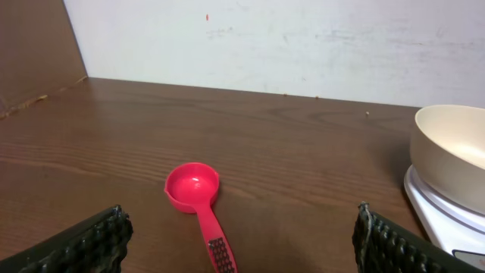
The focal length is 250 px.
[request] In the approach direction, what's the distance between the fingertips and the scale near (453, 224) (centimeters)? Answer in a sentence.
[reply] Depth-wise, along the approach, the scale near (453, 224) lies in front of the fingers by 12.6 centimeters.
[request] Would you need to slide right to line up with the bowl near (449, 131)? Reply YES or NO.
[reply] YES
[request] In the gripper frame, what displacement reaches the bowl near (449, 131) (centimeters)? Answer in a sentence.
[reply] It's 28.8 centimeters to the right, 7.2 centimeters down and 24.2 centimeters forward in the gripper's frame.
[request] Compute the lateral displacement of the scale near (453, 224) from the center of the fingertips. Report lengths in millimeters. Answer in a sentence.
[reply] Lining my fingers up with the scale near (453, 224) takes a sideways move of 228 millimeters to the right.
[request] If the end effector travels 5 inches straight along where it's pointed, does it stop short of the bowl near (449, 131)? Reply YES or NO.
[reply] YES
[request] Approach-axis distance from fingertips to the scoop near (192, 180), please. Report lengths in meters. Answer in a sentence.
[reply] The approach-axis offset between the TCP and the scoop near (192, 180) is 0.195 meters.
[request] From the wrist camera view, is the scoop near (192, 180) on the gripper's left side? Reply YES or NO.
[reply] YES
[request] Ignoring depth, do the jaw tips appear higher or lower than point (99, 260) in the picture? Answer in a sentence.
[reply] In the picture, the jaw tips appear higher than point (99, 260).
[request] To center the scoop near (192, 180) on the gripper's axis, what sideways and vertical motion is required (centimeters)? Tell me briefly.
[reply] Move 6.8 centimeters to the left and 12.3 centimeters down.
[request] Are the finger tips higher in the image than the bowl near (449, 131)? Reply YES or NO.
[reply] NO.
